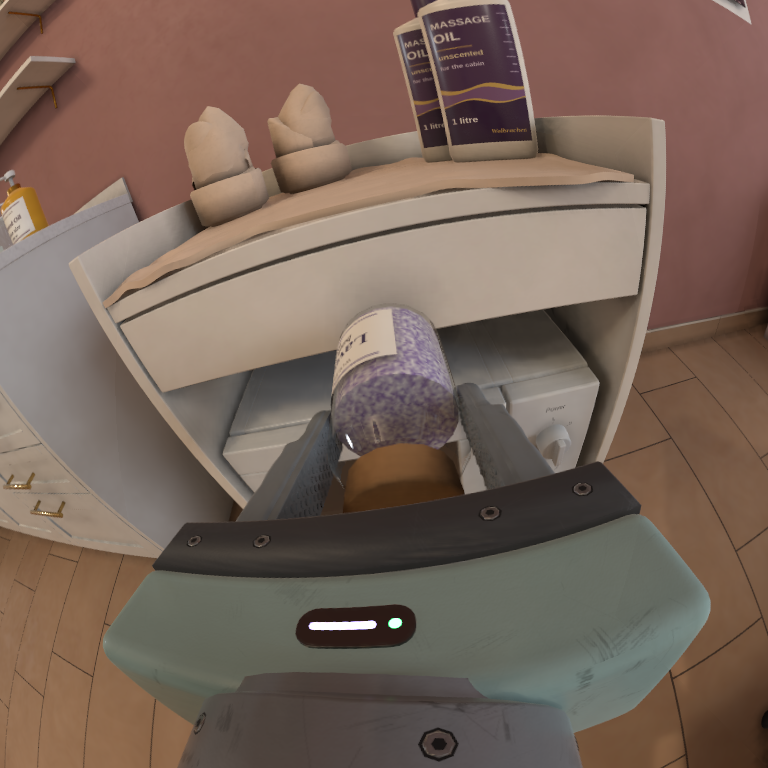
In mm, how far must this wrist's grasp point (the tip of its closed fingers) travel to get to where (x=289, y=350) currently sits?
126

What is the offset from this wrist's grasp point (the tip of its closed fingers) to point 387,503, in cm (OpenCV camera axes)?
(-0.6, 2.8, -5.8)

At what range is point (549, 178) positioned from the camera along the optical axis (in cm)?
17.7

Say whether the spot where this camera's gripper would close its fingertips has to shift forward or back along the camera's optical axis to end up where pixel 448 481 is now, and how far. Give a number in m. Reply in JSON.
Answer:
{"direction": "back", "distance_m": 0.064}

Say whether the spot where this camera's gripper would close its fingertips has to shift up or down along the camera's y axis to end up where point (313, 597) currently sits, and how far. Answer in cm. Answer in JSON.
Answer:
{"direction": "down", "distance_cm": 1.8}

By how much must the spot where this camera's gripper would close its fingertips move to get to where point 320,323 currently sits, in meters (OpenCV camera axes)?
(-0.056, -0.064, 0.069)

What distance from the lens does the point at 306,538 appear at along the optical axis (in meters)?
0.068

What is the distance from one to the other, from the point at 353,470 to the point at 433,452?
3.3 cm

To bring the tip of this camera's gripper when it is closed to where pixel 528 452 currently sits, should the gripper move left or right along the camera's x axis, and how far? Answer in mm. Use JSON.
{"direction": "right", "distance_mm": 38}

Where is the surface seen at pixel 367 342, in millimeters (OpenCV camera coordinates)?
(-8, -21, 174)

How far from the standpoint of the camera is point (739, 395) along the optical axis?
0.747 metres

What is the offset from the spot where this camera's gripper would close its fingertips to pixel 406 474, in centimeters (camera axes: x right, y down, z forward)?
(0.0, 1.4, -6.7)

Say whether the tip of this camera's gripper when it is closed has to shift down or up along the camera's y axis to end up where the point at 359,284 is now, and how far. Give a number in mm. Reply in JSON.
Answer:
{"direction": "up", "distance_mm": 89}

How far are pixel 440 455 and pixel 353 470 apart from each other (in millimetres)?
35

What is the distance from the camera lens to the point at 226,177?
0.322 m

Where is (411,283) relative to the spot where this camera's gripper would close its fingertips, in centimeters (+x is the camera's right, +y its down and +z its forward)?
(1.2, -9.0, 5.1)

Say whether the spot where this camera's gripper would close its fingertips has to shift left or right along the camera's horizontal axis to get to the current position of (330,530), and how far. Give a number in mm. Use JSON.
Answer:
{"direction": "left", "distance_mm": 19}

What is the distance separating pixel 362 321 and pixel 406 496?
108 mm

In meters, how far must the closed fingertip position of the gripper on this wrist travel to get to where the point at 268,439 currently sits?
0.235

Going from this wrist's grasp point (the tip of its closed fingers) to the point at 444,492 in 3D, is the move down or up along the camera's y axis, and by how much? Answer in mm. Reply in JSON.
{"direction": "down", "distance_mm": 23}
